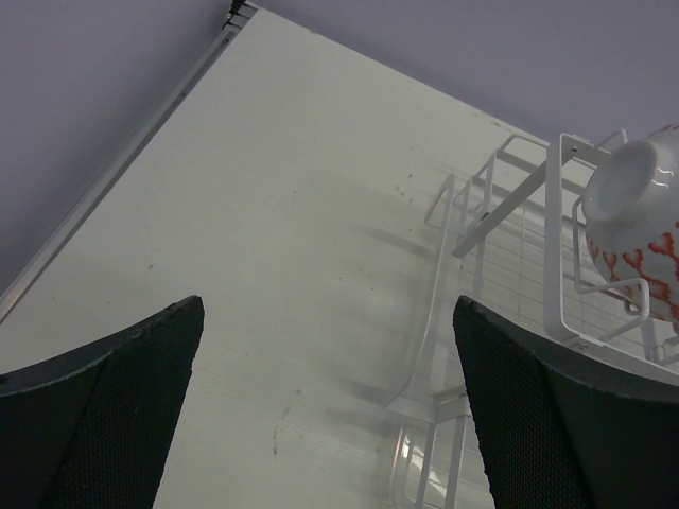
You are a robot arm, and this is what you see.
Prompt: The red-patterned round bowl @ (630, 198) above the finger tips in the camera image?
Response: yes

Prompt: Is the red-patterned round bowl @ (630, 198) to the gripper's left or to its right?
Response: right

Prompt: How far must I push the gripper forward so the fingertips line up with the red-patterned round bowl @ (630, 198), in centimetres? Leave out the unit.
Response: 8.0

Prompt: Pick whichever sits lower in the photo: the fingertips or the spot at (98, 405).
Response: the spot at (98, 405)

